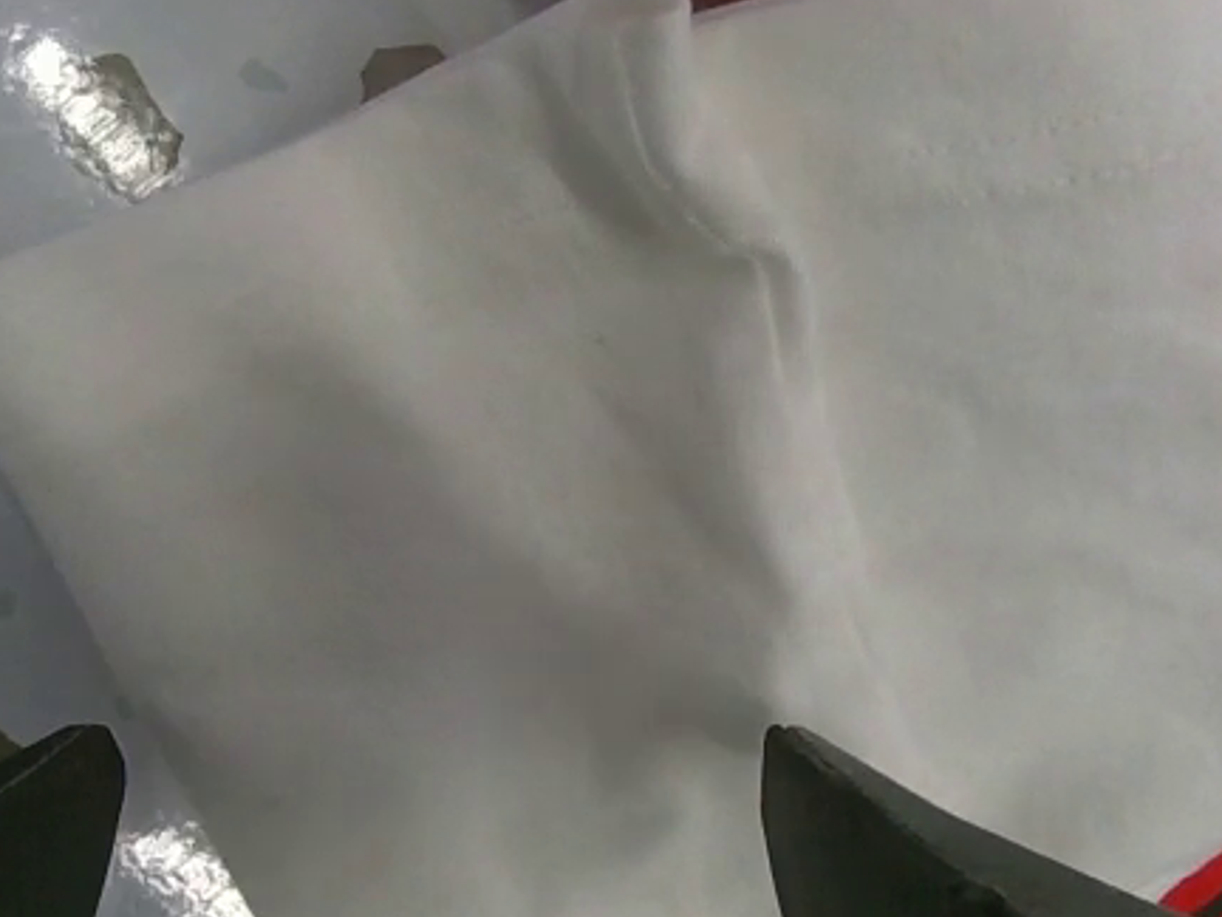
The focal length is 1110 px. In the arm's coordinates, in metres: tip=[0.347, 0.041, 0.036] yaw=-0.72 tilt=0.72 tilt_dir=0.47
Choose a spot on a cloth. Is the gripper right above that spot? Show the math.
Cloth: at (869, 355)
Where the gripper would land: (392, 698)
Gap right in the picture ≈ 0.047 m
Gap up in the picture ≈ 0.053 m
Picture right, in the arm's axes = (cos(yaw), sin(yaw)) = (cos(-0.72), sin(-0.72)) = (0.752, -0.659)
Picture up, in the arm's axes = (-sin(yaw), cos(yaw)) = (0.659, 0.752)
Move = gap right · picture right + gap up · picture up = 0.047 · (0.752, -0.659) + 0.053 · (0.659, 0.752) = (0.070, 0.009) m
Target = tip + move = (0.347, 0.041) + (0.070, 0.009) = (0.417, 0.050) m
Distance to move = √(0.070² + 0.009²) = 0.071 m
Lined up (within 0.02 m)? 0.071 ≥ 0.02, so no
